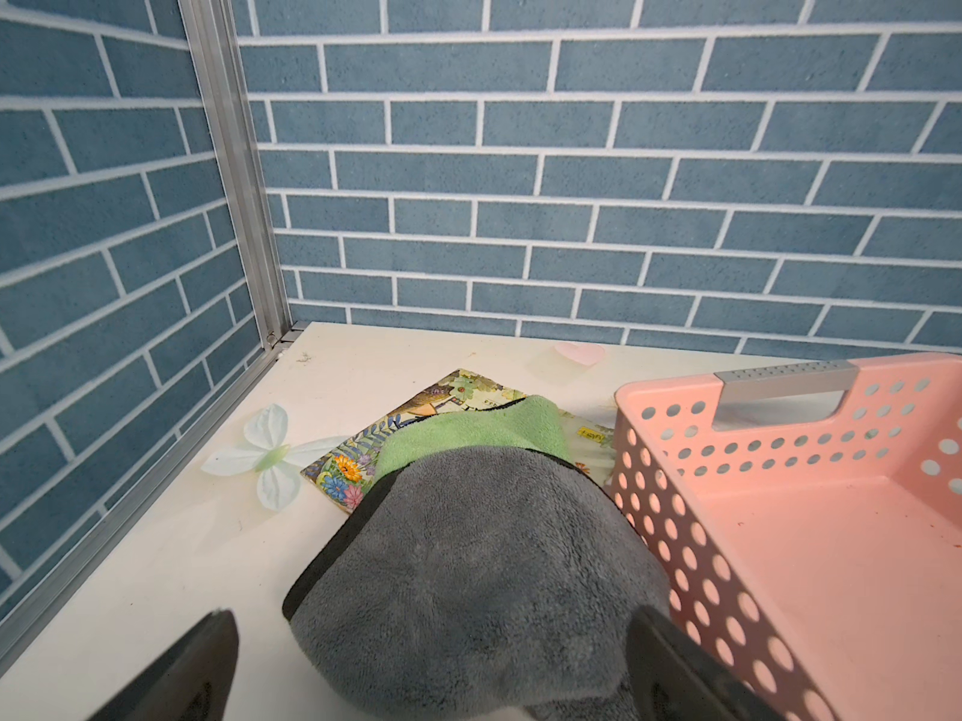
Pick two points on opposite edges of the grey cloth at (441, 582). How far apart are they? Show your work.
Real size: about 15.8 cm
Opposite edges: (313, 582), (667, 583)
Size in pixels = sqrt((667 - 313)^2 + (583 - 582)^2) = 354 px
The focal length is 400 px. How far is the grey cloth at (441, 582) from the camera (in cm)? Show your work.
Distance = focal length * real size / size in pixels = 400 * 15.8 / 354 = 17.9 cm
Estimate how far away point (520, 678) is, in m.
0.15
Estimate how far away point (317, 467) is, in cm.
29.5
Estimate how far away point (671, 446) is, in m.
0.25
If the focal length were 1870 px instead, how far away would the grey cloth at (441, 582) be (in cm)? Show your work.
Distance = focal length * real size / size in pixels = 1870 * 15.8 / 354 = 83.5 cm
